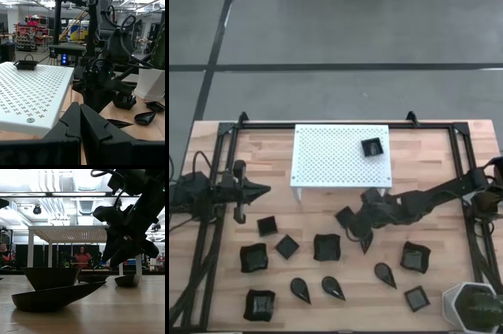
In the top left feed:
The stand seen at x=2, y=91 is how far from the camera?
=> Depth: 10.2 inches.
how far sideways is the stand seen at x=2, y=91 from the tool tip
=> 4.9 inches left, more or less.
